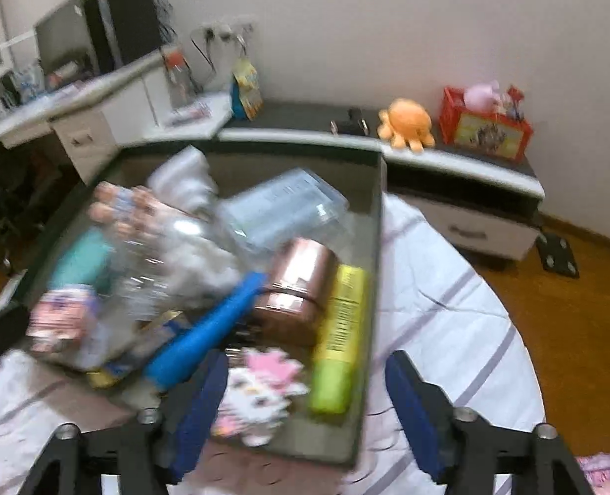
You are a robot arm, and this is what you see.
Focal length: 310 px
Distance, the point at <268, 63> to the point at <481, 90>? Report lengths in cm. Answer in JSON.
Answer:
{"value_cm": 80.9}
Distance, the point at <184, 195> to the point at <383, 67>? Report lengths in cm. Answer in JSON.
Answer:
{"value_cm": 107.2}
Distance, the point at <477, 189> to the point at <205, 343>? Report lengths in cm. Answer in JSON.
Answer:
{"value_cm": 103.0}
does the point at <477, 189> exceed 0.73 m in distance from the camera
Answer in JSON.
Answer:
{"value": true}
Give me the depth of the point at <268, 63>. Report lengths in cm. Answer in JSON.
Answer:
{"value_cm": 107.3}
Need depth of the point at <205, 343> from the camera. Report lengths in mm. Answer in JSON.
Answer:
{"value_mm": 171}
